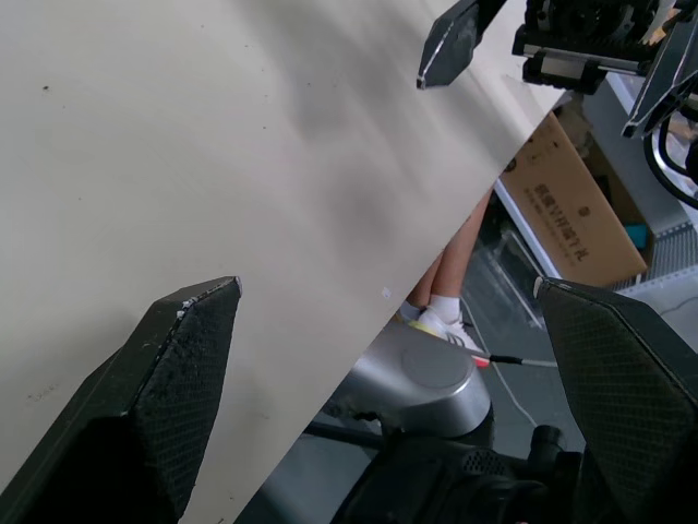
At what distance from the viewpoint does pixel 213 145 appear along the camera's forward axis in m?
0.15

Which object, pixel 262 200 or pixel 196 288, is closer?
pixel 196 288

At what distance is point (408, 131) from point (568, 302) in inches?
6.89

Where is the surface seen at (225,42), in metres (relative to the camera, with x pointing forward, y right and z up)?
(0.172, -0.052, 0.089)

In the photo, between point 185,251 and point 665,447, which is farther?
point 185,251

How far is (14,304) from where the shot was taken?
0.310 feet

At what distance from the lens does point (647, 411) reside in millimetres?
64

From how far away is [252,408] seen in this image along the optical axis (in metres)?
0.12

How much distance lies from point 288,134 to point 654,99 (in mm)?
129

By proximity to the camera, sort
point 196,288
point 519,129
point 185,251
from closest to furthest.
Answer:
1. point 196,288
2. point 185,251
3. point 519,129

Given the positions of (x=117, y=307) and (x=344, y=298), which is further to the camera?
(x=344, y=298)

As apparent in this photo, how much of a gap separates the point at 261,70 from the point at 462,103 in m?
0.18

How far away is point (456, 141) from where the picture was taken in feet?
0.92

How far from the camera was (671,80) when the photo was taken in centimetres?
13.9

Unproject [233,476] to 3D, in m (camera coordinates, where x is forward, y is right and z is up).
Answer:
(0.111, -0.031, -0.056)

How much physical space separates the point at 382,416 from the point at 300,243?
0.27 metres

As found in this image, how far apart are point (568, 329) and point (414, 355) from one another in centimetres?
31.0

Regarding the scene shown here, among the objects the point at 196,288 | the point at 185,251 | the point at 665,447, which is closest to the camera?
the point at 665,447

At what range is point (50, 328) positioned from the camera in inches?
3.83

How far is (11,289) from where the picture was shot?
3.75 inches

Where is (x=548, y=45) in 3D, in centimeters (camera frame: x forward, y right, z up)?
(20.0, 9.1, 10.2)

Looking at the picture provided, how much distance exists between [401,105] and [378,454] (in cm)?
27.6

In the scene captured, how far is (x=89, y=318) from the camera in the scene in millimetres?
103
